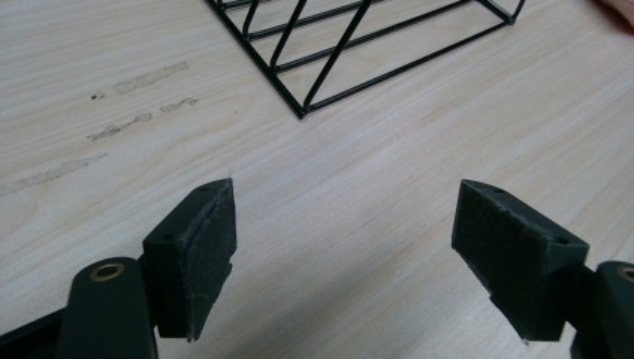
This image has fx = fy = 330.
Q: Is it the case that the point at (62, 253) is closer to the camera than the point at (287, 65)?
A: yes
Q: Which of the point at (621, 138) and the point at (323, 280) is at the front, depth-wise?
A: point at (323, 280)
Q: Which of these two is further from the camera: the point at (222, 317), the point at (545, 24)?
A: point at (545, 24)
Q: The point at (615, 30) is less than 40cm from camera, true?
A: yes
Q: how far is it the point at (545, 24) to the point at (621, 138)
(in cm) Number only.
A: 11
